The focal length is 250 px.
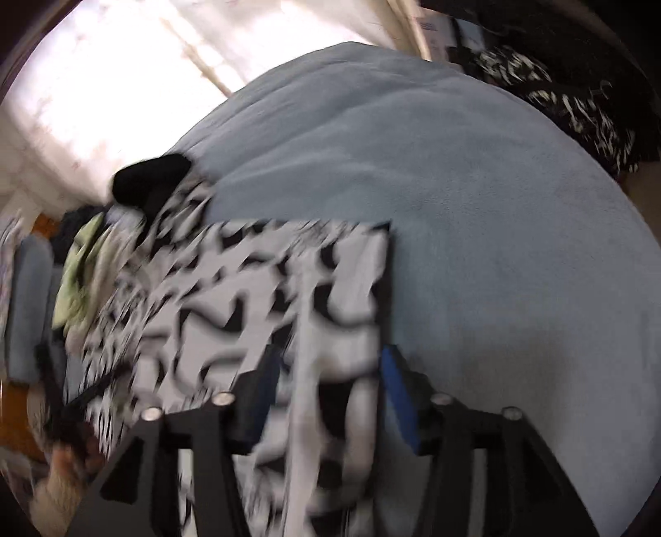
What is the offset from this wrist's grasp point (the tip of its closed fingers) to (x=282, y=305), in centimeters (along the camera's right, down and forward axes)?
(-3.8, -2.0, 5.9)

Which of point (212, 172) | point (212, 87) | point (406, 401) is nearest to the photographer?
point (406, 401)

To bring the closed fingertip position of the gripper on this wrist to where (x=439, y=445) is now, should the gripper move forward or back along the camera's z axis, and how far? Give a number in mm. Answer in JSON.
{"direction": "back", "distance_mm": 72}

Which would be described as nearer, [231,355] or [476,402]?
[476,402]

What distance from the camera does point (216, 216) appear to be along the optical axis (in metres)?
0.309

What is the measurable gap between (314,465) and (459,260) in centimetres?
15.2

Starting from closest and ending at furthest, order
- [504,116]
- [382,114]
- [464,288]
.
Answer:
[464,288] → [504,116] → [382,114]

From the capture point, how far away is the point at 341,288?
0.169 metres

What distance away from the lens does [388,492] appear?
0.340 ft

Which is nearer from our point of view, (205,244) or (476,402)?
(476,402)

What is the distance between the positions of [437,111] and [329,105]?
183 mm

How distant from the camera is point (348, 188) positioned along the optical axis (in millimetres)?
221

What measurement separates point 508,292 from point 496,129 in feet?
0.588

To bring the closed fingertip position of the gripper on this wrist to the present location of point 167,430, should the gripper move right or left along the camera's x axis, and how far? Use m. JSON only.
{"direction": "left", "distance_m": 0.055}

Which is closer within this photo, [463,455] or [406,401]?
[463,455]

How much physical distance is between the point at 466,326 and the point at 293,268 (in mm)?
134

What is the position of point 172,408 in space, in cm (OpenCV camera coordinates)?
(-16.7, 13.1, 20.2)

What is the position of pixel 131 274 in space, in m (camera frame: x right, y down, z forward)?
(-0.367, -0.017, 0.356)

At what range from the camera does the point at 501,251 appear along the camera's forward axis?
0.138 meters

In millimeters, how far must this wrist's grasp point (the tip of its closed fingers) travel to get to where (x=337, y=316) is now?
34

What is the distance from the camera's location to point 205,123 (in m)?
0.672

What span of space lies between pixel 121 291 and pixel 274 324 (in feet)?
1.400

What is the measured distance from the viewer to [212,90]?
0.782 meters

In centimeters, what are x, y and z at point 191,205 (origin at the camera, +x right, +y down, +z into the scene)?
(-22.0, -12.4, 34.1)

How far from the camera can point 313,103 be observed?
0.354m

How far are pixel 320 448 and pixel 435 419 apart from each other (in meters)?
0.075

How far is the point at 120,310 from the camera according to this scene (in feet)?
1.172
